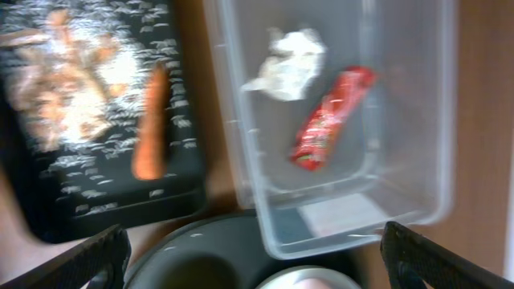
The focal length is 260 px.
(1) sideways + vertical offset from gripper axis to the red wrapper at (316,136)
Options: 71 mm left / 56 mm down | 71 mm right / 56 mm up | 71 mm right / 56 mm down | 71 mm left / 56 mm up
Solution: 71 mm right / 56 mm down
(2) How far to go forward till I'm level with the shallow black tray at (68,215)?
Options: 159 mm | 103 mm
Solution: 159 mm
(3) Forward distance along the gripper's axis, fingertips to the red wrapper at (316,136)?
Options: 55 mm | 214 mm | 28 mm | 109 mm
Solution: 214 mm
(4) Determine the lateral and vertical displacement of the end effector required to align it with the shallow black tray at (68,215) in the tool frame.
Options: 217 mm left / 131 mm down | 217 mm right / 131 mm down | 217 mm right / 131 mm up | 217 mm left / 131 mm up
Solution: 217 mm left / 131 mm down
